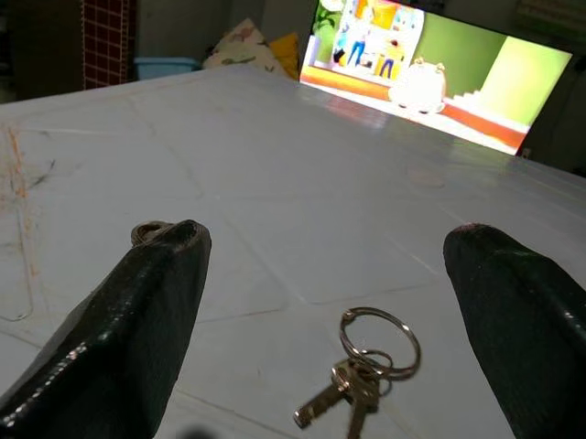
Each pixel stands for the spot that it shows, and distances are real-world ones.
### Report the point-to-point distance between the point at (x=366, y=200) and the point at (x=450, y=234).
about 23.1 centimetres

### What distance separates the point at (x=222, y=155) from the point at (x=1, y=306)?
about 22.0 centimetres

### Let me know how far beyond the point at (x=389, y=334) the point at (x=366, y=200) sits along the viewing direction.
about 14.6 centimetres

